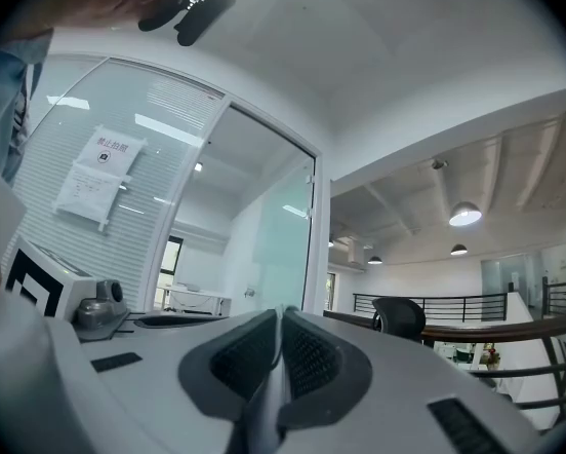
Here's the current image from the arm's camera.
Query: From where the camera sits, does the point at [247, 107] lie nearer than the point at [381, 228]?
A) Yes
B) No
Result: A
Query: Compute the depth of the point at [208, 281] in camera coordinates.
A) 1.2 metres
B) 2.0 metres
C) 3.3 metres
D) 5.3 metres
Result: C
Query: Of the point at [277, 274] and the point at [316, 91], which one is farther from the camera?
A) the point at [277, 274]
B) the point at [316, 91]
Result: B
Query: From this vantage point, how far off is the point at [388, 318]? Round it.
Result: 0.4 metres
Query: Depth reading at the point at [173, 114]?
A) 0.7 metres
B) 1.1 metres
Result: A
Query: Straight-line distance, the point at [277, 274] to the point at [173, 114]?
A) 1.4 metres
B) 0.7 metres
Result: A
